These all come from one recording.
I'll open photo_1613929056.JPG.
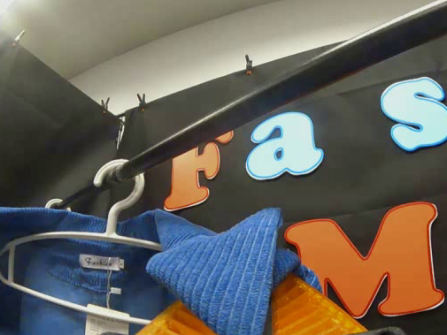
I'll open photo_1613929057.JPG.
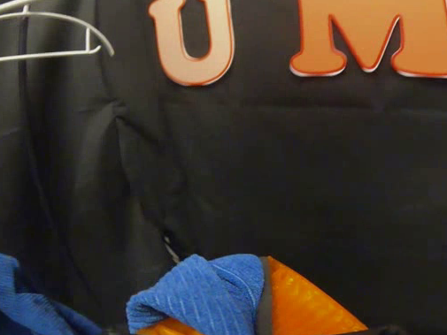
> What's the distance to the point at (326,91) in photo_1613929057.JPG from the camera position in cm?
Approx. 51.2 cm
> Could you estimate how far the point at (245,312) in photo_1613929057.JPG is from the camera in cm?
Approx. 9.7 cm
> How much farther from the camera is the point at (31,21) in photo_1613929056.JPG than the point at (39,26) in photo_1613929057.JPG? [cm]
138.8 cm
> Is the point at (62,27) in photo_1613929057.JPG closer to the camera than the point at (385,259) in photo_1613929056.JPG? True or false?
False
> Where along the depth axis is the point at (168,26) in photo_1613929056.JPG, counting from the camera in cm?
Approx. 215.1 cm
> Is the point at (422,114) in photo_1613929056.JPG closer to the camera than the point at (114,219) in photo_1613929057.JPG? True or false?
True
